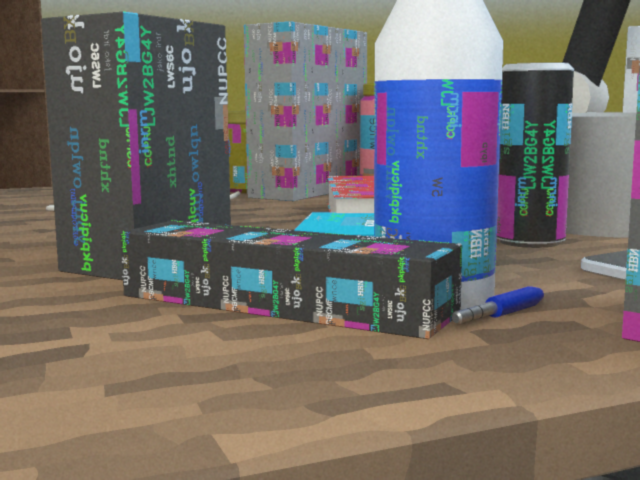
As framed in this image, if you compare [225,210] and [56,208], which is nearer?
[56,208]

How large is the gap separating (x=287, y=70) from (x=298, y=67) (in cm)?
1.5

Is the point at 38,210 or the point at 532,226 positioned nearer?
the point at 532,226

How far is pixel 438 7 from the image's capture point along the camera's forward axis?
0.388 m

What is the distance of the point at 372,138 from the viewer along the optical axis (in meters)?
0.910

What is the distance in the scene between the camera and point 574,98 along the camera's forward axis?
2.891 feet

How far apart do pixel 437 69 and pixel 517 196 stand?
211 mm

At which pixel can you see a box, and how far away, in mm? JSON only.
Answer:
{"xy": [133, 130], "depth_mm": 461}

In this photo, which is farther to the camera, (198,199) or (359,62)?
(359,62)

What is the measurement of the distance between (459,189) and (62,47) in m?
0.258

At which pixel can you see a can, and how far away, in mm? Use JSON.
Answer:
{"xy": [534, 154], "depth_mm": 560}

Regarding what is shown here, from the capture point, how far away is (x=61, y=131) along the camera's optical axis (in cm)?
48.5

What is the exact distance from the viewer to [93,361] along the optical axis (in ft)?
1.088

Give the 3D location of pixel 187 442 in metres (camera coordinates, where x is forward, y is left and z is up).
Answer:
(0.252, 0.043, -0.066)

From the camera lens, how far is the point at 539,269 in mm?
503

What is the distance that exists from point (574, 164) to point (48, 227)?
1.482 ft

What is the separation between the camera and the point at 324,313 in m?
0.381

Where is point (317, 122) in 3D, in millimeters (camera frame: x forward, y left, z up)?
(877, 3, 133)

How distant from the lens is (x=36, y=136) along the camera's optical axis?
67.67 inches
